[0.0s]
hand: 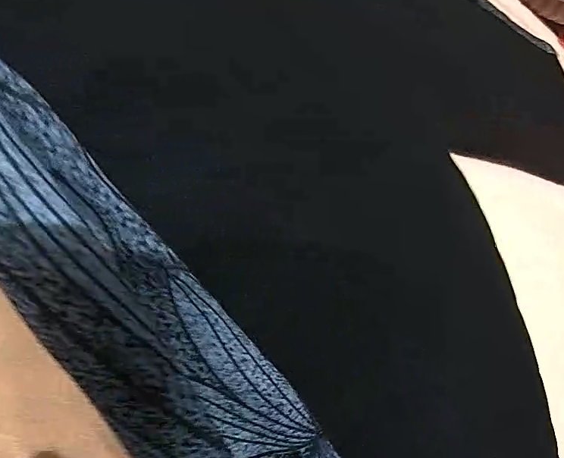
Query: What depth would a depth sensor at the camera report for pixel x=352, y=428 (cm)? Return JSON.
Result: {"estimate_cm": 15.2}
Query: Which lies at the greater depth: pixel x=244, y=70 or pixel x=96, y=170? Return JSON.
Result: {"estimate": "pixel x=244, y=70"}
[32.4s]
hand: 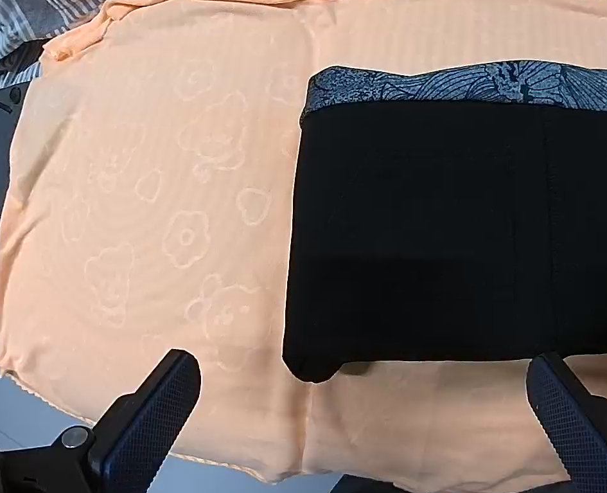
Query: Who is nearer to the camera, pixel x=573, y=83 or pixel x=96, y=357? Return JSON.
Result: {"estimate": "pixel x=573, y=83"}
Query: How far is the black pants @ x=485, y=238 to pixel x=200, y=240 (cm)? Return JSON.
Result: {"estimate_cm": 25.5}
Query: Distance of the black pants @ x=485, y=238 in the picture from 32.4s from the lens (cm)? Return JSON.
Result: {"estimate_cm": 20.5}
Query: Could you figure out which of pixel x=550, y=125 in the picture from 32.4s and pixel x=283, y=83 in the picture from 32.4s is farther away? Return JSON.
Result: {"estimate": "pixel x=283, y=83 in the picture from 32.4s"}
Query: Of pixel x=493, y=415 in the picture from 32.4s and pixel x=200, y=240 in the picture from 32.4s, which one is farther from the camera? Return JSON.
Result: {"estimate": "pixel x=200, y=240 in the picture from 32.4s"}
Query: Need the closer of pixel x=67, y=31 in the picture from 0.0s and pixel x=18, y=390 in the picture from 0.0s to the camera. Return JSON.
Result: {"estimate": "pixel x=18, y=390 in the picture from 0.0s"}
